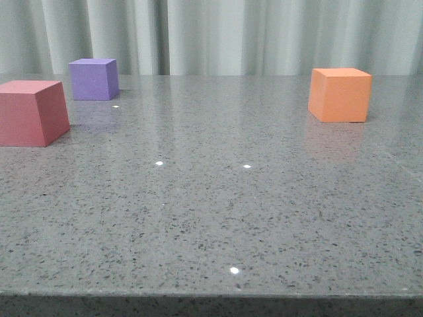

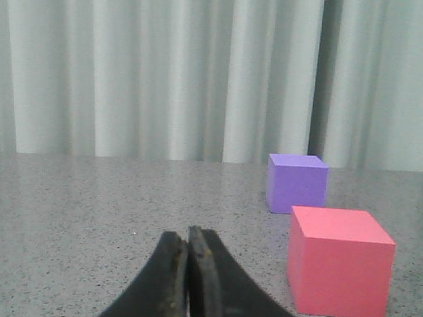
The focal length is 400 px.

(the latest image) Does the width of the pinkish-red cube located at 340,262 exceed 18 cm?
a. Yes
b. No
b
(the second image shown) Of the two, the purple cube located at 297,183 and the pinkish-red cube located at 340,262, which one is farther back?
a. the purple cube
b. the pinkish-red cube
a
